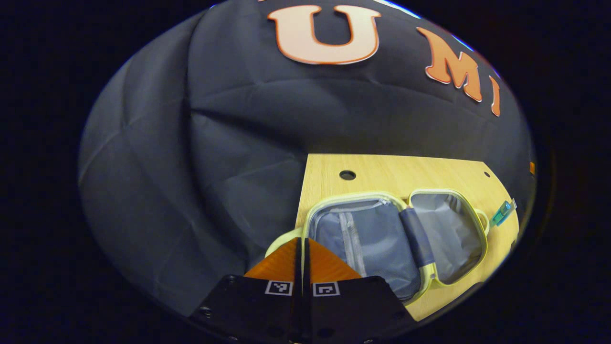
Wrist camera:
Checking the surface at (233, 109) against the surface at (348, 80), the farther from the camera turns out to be the surface at (233, 109).
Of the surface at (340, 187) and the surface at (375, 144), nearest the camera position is the surface at (340, 187).
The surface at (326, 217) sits 319 mm from the camera.
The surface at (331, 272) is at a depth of 82 mm.
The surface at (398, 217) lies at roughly 281 mm from the camera.
